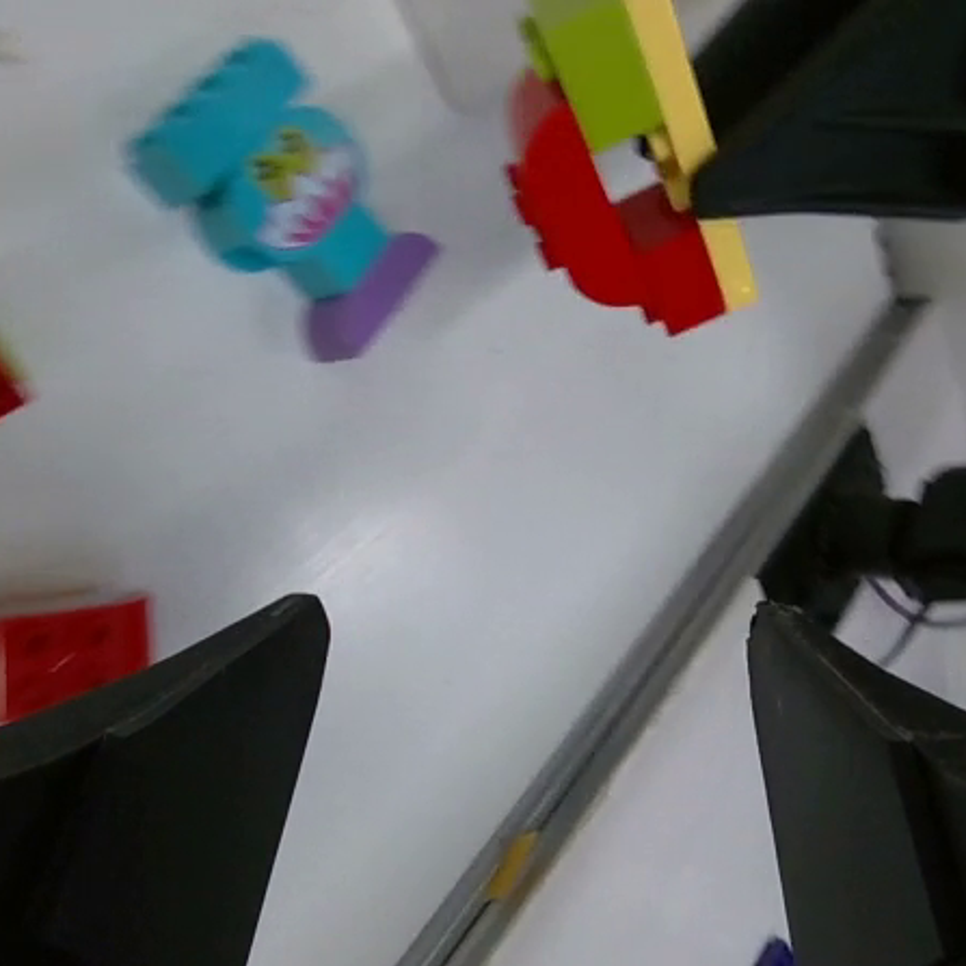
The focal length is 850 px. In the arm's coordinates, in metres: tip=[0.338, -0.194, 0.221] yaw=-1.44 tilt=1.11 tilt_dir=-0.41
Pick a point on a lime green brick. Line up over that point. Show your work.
Lime green brick: pixel (586, 44)
Where the gripper would land: (116, 567)
Offset right in the picture: about 0.038 m
Offset up in the picture: about 0.125 m
Picture right, in the arm's axes = (cos(yaw), sin(yaw)) = (cos(-1.44), sin(-1.44)) = (0.130, -0.991)
Picture up, in the arm's axes = (-sin(yaw), cos(yaw)) = (0.991, 0.130)
Move = offset right * picture right + offset up * picture up = 0.038 * (0.130, -0.991) + 0.125 * (0.991, 0.130) = (0.129, -0.021) m
New position = tip + move = (0.338, -0.194) + (0.129, -0.021) = (0.467, -0.215) m
Length of the move = sqrt(0.129^2 + (-0.021)^2) = 0.131 m
Lined up before the move (within 0.02 m)? 0.131 >= 0.02, so no
